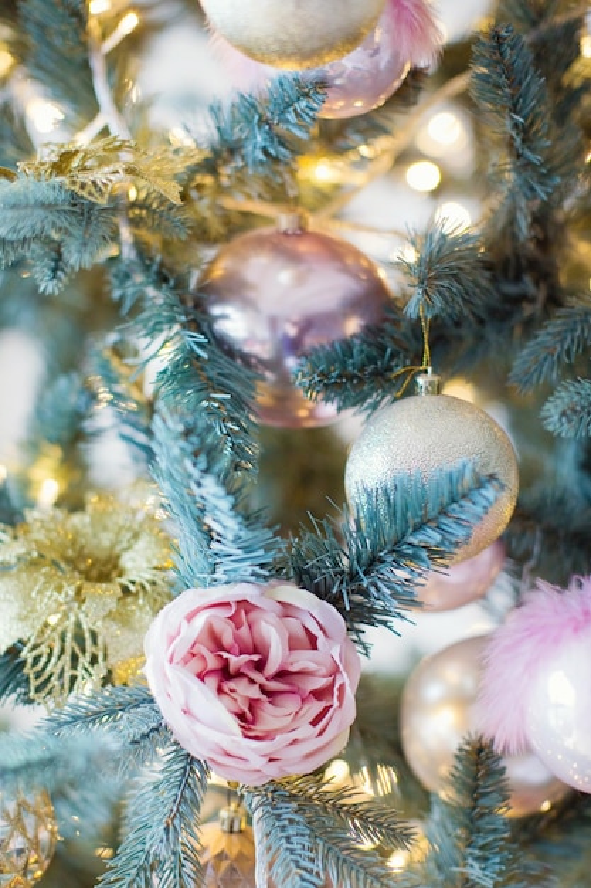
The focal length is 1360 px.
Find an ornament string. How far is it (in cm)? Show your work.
Pixel: (424, 361)
Opposite edges: (401, 396), (424, 308)
Apparent size = √((424 - 401)² + (396 - 308)²) = 91 px
Physical size ≈ 4.3 cm
Depth = focal length · physical size / apparent size = 1360 · 4.3 / 91 = 64.3 cm
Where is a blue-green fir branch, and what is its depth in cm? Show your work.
Pixel: (187, 359)
Opposite edges: (122, 263), (255, 464)
Apparent size = √((255 - 122)² + (464 - 263)²) = 241 px
Physical size ≈ 10.7 cm
Depth = focal length · physical size / apparent size = 1360 · 10.7 / 241 = 60.4 cm
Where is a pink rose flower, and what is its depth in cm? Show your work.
Pixel: (255, 678)
Opposite edges: (153, 624), (346, 729)
Apparent size = √((346 - 153)² + (729 - 624)²) = 220 px
Physical size ≈ 7.9 cm
Depth = focal length · physical size / apparent size = 1360 · 7.9 / 220 = 48.8 cm
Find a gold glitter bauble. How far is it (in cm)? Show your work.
Pixel: (432, 451)
Opposite edges: (362, 433), (518, 481)
Apparent size = √((518 - 362)² + (481 - 433)²) = 163 px
Physical size ≈ 6.7 cm
Depth = focal length · physical size / apparent size = 1360 · 6.7 / 163 = 55.9 cm
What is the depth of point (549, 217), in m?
0.699
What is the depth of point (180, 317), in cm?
61.1
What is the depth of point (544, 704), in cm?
59.1
